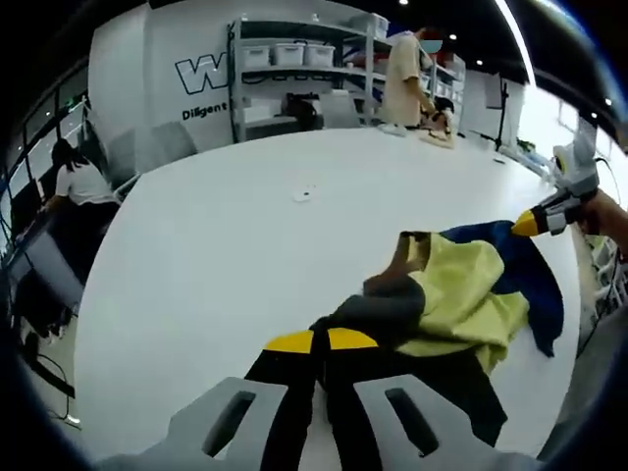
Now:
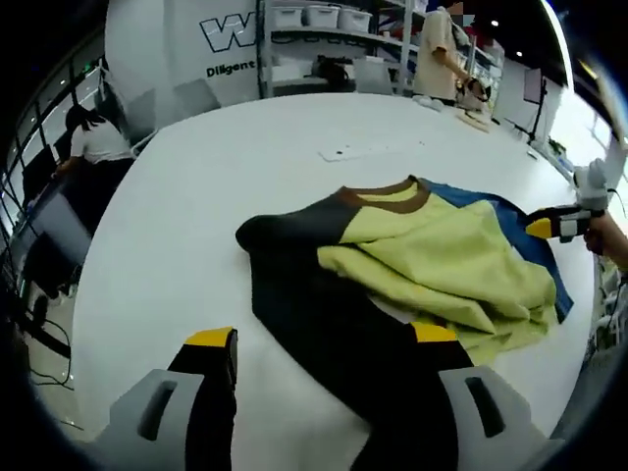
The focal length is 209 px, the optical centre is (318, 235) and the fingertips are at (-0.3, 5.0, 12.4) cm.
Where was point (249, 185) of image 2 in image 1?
[228, 231]
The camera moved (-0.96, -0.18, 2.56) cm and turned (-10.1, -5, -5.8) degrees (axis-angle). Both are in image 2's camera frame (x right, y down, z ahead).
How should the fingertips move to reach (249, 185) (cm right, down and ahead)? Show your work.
In image 1: (228, 231)
Lens distortion: small
Without the rotation = (228, 231) rotated by (10.1, 5, 5.8) degrees = (250, 186)
Parallax in x = 250 - 249 = 1 px, too small to triangulate
Depth by eye ≈ 27.8 cm
Right of the camera ≈ -9.7 cm
Down from the camera ≈ -7.0 cm
Offset = (right, down, depth) - fingertips = (-9.7, -7.0, 27.8) - (-0.3, 5.0, 12.4) = (-9.4, -12.0, 15.4) cm
Between the fingers? no
